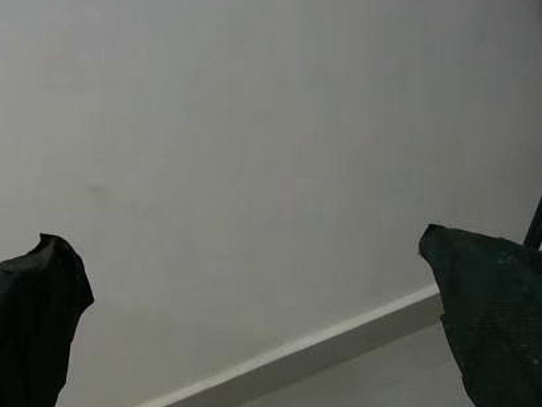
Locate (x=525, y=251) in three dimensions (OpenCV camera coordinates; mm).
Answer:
(38, 7, 84)

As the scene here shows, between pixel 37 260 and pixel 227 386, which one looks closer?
pixel 37 260

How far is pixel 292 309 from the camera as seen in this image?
887 millimetres

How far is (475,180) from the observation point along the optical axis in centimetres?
86.6

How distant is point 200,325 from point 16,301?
0.798 metres

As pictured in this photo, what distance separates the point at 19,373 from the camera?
67 millimetres

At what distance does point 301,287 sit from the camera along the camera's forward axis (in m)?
0.868

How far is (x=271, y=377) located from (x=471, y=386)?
2.842ft

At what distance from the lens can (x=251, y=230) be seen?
0.783m

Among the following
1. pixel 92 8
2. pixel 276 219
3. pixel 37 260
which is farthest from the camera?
pixel 276 219

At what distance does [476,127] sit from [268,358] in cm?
49.8

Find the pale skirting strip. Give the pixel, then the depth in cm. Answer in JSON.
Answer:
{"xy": [252, 369], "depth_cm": 93.1}

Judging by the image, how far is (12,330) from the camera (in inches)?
2.68

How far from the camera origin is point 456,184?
0.860 metres

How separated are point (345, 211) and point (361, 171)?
0.065m

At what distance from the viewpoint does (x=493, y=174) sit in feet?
2.854

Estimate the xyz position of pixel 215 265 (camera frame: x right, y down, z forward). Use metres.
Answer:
(-0.084, 0.092, 0.793)

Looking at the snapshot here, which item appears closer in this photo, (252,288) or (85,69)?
(85,69)
